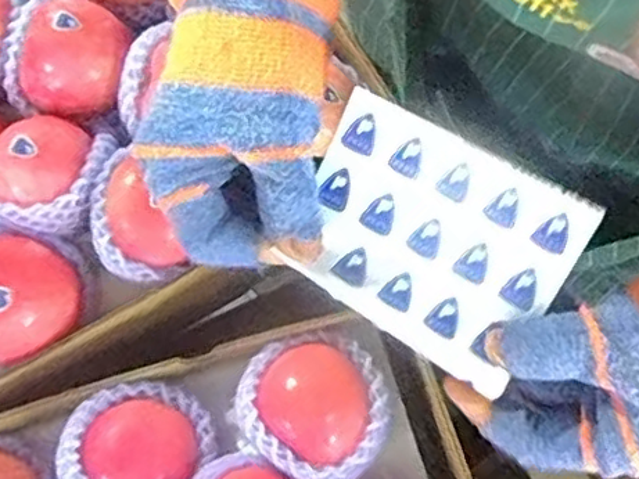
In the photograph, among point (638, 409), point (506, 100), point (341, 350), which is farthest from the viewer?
point (341, 350)

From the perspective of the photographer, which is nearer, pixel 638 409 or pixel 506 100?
pixel 638 409

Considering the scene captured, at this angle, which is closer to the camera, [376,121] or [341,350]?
[376,121]

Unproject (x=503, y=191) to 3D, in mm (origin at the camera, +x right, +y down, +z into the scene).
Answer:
(68, -18, 284)

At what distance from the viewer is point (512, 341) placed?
0.900ft

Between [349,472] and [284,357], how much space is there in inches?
3.35

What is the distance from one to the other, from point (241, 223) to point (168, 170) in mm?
33

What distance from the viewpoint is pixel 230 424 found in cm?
54.9

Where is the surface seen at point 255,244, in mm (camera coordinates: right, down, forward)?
(-24, 2, 293)

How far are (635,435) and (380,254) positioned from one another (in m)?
0.111

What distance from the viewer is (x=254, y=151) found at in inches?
11.05

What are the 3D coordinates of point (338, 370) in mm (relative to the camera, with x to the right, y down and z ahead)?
(13, 86, 513)

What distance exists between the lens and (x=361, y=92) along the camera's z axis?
0.955 feet

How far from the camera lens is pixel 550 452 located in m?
0.283

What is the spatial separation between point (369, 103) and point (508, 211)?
65 millimetres

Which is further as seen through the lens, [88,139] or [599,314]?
[88,139]

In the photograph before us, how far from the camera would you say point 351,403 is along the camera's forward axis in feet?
1.649

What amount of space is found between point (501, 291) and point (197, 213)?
0.117 meters

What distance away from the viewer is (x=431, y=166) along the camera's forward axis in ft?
0.950

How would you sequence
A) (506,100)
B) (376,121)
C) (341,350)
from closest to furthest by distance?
1. (376,121)
2. (506,100)
3. (341,350)

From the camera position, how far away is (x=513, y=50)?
340 millimetres

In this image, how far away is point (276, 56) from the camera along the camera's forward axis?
10.97 inches
